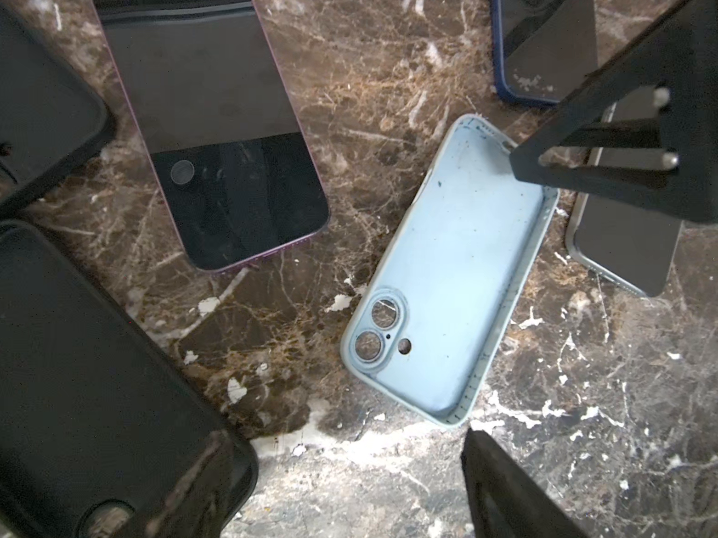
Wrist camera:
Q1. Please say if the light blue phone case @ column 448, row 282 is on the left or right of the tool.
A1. Right

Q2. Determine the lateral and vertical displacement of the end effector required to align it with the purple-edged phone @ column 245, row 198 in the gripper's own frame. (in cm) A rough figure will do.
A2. Left by 5 centimetres, then up by 5 centimetres

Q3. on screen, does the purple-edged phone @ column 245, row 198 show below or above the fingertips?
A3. Above

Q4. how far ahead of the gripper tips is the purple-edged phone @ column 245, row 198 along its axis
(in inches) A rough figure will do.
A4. 3 inches

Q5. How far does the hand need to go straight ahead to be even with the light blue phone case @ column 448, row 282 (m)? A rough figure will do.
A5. 0.09 metres

